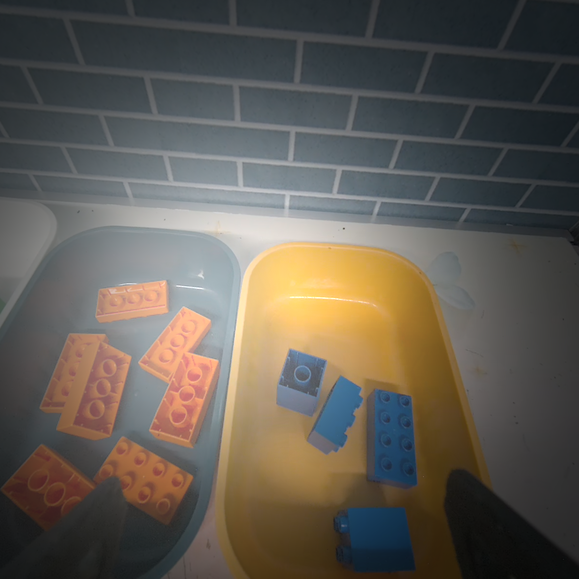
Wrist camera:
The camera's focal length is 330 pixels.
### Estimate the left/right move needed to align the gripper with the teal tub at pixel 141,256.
13.2 centimeters left

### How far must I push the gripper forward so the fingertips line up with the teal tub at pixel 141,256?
approximately 24.1 centimeters

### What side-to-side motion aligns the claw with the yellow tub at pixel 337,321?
6.0 centimeters right

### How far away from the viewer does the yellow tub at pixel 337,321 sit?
approximately 33.1 centimeters

